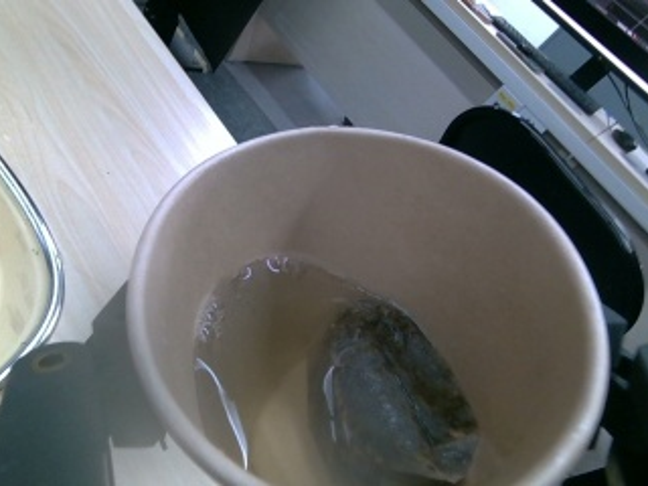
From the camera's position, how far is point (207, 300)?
0.324ft

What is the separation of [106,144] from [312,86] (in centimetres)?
194.2

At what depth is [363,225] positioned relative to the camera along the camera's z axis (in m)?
0.121

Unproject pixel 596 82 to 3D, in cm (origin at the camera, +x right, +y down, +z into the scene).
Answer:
(87.1, -51.7, 146.2)

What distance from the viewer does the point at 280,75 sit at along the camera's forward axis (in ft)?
6.664

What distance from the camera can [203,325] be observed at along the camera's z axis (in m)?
0.099

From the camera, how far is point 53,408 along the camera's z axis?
54 mm

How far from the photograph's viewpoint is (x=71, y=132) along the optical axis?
326 mm

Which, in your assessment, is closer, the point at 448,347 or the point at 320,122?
the point at 448,347

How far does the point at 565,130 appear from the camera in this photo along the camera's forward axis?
47.44 inches

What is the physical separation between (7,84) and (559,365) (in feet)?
1.296

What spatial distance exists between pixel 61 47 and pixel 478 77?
1.218m

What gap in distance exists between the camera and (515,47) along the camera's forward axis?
1322 millimetres

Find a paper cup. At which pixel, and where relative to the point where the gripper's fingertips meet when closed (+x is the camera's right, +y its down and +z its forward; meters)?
[363,312], offset (0.011, 0.016, 0.027)

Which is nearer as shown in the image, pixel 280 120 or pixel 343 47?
pixel 343 47

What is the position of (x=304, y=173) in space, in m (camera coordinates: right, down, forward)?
(-0.005, -0.017, 0.104)

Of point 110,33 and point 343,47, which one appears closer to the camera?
point 110,33

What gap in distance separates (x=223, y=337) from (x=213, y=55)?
1505 millimetres

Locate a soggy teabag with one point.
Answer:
[387, 399]
